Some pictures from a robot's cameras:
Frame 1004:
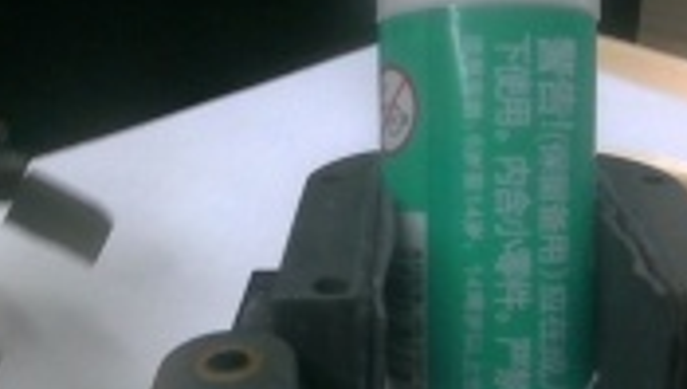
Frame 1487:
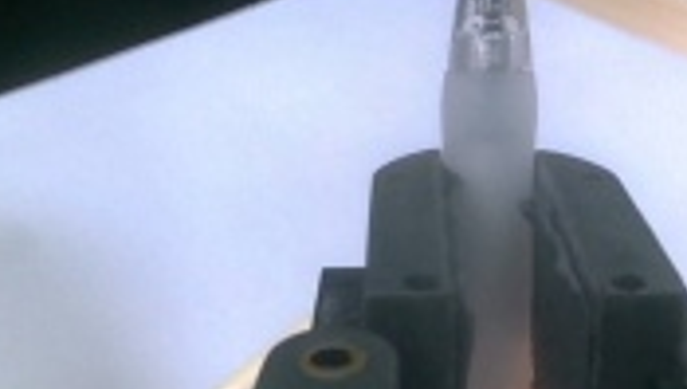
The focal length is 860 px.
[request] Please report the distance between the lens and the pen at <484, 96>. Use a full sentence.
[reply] The camera sees the pen at <484, 96> at a depth of 9.3 cm.
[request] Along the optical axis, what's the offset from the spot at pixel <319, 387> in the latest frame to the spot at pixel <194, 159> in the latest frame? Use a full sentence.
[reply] The front-to-back separation from the spot at pixel <319, 387> in the latest frame back to the spot at pixel <194, 159> in the latest frame is 32.8 cm.
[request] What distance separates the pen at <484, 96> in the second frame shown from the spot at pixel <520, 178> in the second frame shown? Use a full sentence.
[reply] A string stretched from the pen at <484, 96> in the second frame shown to the spot at pixel <520, 178> in the second frame shown would measure 1.0 cm.
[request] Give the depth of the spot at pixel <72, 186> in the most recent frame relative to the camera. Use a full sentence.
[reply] Seen from the camera, the spot at pixel <72, 186> in the most recent frame lies at a depth of 38.9 cm.
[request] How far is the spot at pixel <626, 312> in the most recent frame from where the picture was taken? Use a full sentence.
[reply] Seen from the camera, the spot at pixel <626, 312> in the most recent frame lies at a depth of 7.0 cm.
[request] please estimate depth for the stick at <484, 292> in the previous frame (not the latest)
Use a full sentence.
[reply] The stick at <484, 292> in the previous frame (not the latest) is at a depth of 8.6 cm.
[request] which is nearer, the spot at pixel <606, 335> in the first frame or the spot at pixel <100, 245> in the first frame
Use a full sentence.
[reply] Comparing how far the spot at pixel <606, 335> in the first frame and the spot at pixel <100, 245> in the first frame are from the camera, the nearer is the spot at pixel <606, 335> in the first frame.
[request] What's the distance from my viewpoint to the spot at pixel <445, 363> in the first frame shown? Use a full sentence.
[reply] The spot at pixel <445, 363> in the first frame shown is at a depth of 8.7 cm.
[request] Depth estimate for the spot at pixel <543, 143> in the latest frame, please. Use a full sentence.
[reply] The depth of the spot at pixel <543, 143> in the latest frame is 36.5 cm.
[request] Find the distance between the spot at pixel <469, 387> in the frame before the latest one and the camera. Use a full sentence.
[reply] The distance between the lens and the spot at pixel <469, 387> in the frame before the latest one is 8.6 cm.
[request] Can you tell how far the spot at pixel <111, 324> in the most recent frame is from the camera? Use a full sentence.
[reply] The range from the camera to the spot at pixel <111, 324> in the most recent frame is 31.1 cm.
